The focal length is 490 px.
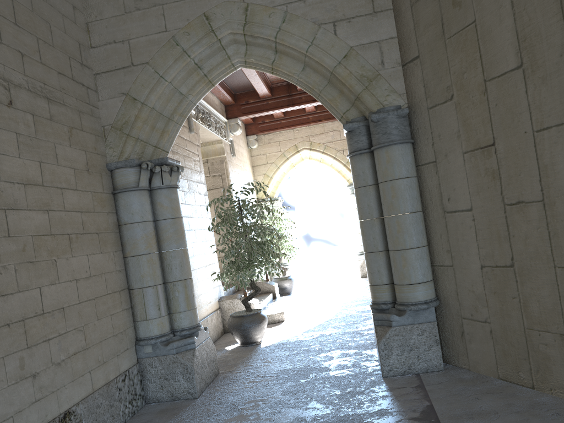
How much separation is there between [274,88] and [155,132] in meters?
4.27

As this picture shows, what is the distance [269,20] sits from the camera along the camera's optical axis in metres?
3.31

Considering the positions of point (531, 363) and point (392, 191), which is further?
point (392, 191)

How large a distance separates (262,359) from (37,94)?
8.75 feet

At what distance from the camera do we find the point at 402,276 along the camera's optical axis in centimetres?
323

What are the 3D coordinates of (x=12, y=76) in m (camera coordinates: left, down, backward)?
(1.43, -0.83, -2.59)

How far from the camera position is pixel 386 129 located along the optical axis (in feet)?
10.5

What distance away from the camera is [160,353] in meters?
3.45

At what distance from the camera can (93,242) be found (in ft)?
10.3

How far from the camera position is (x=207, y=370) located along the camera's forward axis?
3715 millimetres

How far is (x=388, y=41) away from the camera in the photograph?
3.21 meters

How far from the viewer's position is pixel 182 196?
498 cm

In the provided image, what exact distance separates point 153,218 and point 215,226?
1.49 m

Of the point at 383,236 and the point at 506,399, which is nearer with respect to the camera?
the point at 506,399

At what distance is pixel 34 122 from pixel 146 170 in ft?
3.04

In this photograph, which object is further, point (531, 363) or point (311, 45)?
point (311, 45)

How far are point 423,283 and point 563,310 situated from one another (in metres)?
0.91

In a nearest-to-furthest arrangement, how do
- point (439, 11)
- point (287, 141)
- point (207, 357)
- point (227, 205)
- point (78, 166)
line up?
point (439, 11), point (78, 166), point (207, 357), point (227, 205), point (287, 141)

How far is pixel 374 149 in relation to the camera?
130 inches

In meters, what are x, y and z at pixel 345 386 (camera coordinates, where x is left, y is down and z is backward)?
(-0.41, 1.00, -3.19)

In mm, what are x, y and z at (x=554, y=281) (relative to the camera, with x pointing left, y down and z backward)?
(-1362, 234, -2434)

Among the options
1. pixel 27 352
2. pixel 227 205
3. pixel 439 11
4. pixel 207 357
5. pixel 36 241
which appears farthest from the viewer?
pixel 227 205

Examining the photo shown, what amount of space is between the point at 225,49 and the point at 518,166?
7.01ft
